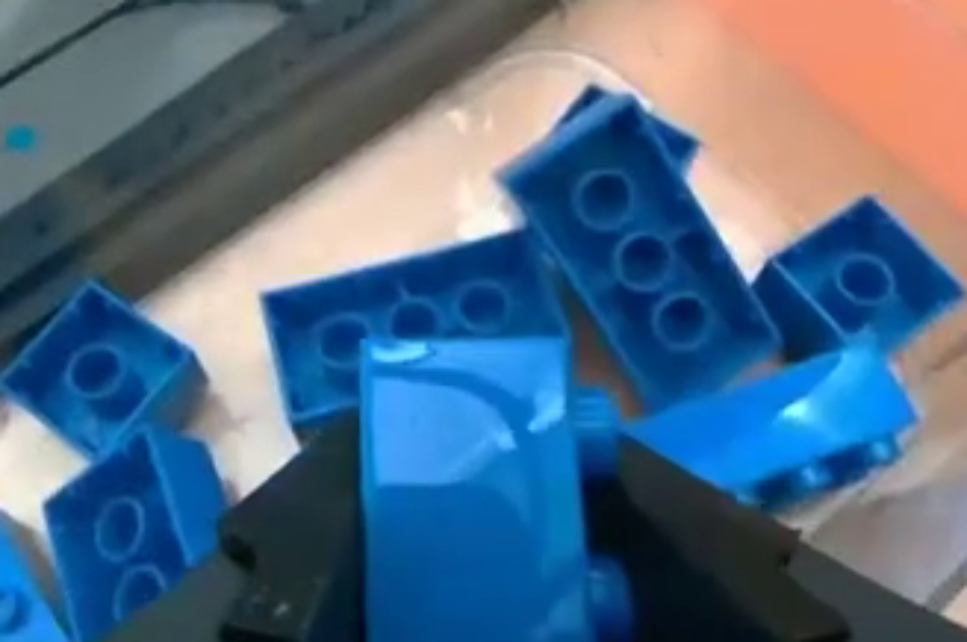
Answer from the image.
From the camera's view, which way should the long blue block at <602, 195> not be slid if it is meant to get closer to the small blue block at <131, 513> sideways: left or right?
right
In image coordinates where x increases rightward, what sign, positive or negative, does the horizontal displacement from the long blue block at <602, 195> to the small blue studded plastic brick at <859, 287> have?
positive
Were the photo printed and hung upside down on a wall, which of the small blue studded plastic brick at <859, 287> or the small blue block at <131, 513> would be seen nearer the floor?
the small blue studded plastic brick
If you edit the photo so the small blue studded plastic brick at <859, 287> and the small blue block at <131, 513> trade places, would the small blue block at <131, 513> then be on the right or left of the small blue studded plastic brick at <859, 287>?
right
